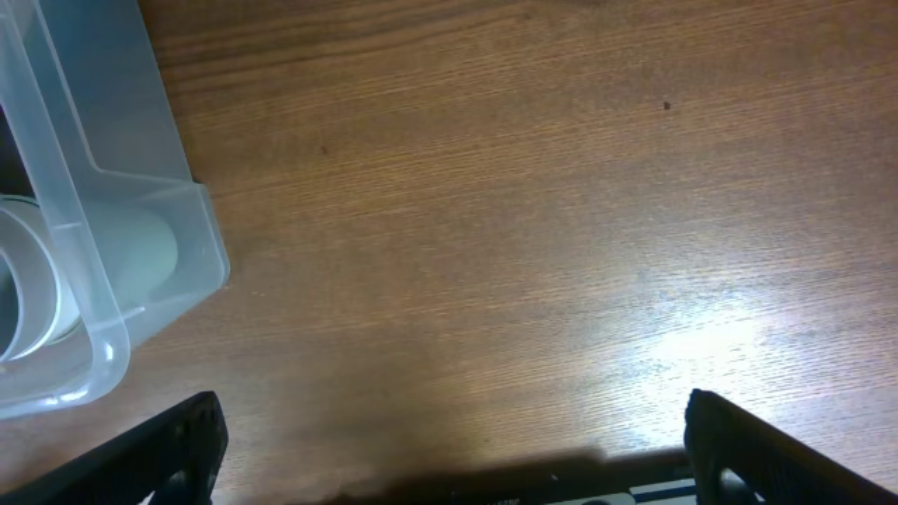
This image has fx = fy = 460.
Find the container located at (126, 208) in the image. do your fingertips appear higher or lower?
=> lower
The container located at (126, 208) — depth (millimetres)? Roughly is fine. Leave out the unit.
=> 261
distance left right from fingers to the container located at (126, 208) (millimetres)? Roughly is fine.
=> 185 to the left
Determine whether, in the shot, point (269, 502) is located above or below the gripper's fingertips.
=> below
